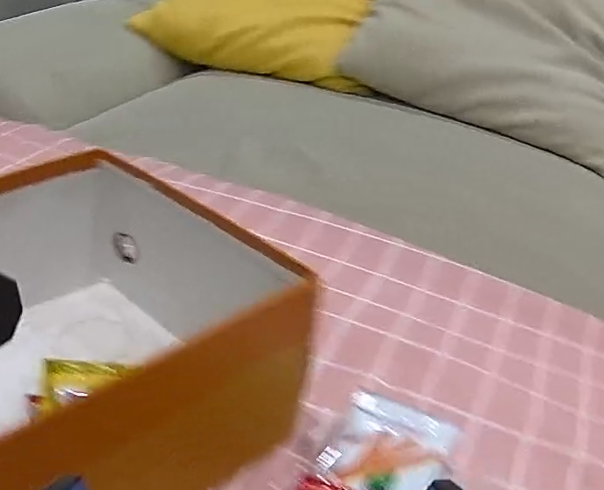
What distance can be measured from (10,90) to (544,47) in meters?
0.781

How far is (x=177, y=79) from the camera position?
104.1 cm

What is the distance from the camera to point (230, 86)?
962mm

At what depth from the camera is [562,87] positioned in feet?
2.970

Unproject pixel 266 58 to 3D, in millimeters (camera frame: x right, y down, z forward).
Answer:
(-53, -295, 1003)

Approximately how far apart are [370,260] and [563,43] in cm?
60.6

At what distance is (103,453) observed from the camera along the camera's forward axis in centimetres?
26.0

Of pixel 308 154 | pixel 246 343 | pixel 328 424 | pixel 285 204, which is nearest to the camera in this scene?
pixel 246 343

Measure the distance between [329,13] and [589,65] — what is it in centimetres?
41.9

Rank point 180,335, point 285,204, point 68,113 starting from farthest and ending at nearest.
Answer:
point 68,113 > point 285,204 > point 180,335

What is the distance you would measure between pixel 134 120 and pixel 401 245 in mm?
419

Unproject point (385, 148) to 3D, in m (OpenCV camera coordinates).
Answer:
(0.105, -0.123, 0.810)

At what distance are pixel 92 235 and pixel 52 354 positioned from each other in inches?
3.84

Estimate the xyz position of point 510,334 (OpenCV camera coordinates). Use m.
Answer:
(0.171, 0.069, 0.511)

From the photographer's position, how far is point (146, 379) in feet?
0.861

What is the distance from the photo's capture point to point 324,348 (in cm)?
46.7

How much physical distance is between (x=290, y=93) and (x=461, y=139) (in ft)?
0.847

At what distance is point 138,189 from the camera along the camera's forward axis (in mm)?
430

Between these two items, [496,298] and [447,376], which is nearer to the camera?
[447,376]

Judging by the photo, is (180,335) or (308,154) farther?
(308,154)

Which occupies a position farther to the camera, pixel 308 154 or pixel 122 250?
pixel 308 154

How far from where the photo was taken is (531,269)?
0.624m

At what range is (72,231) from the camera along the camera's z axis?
1.500ft
